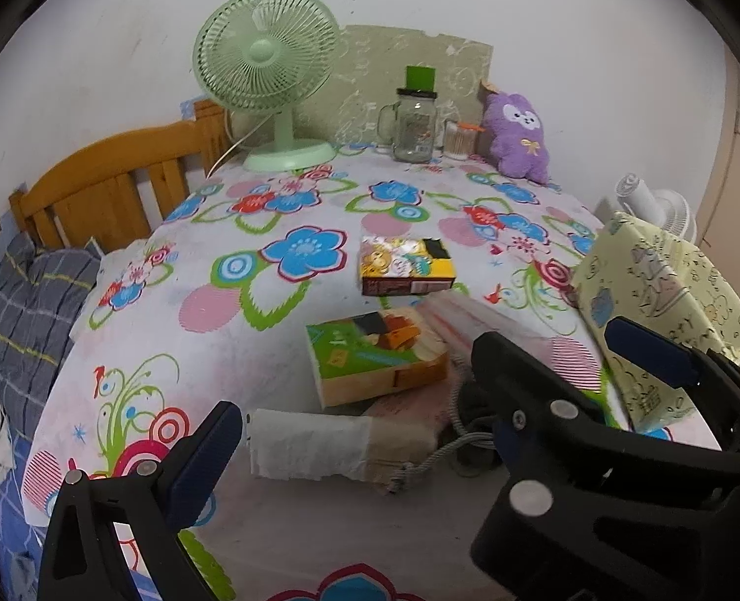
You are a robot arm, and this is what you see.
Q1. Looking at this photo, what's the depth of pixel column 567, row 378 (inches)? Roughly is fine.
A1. 7 in

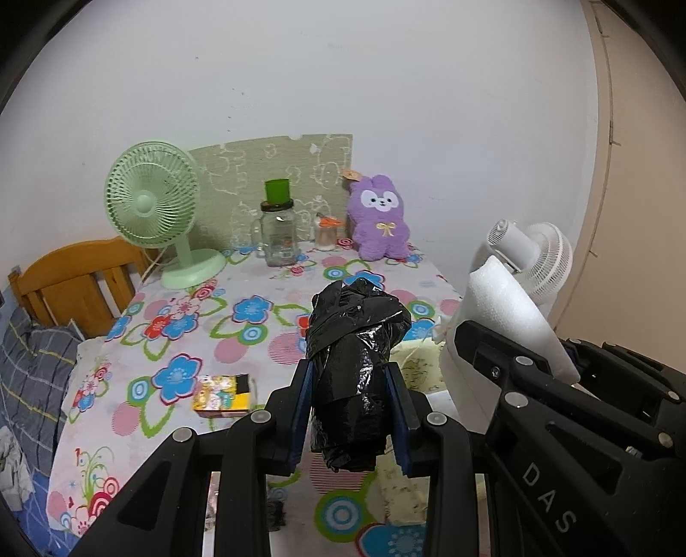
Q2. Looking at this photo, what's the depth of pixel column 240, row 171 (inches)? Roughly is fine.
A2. 22 in

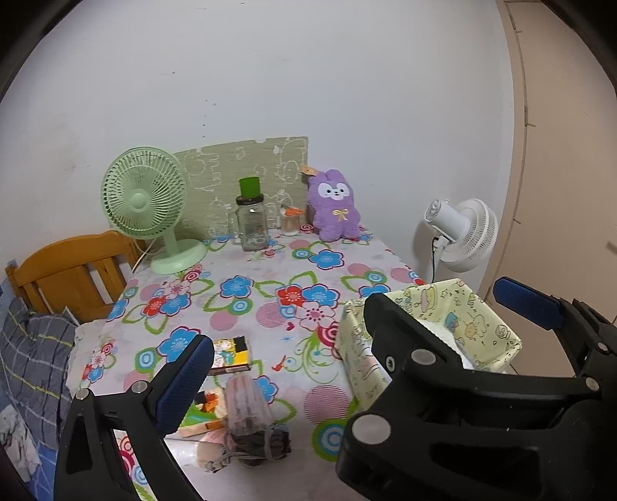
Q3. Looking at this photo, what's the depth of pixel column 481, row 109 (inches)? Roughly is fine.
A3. 26 in

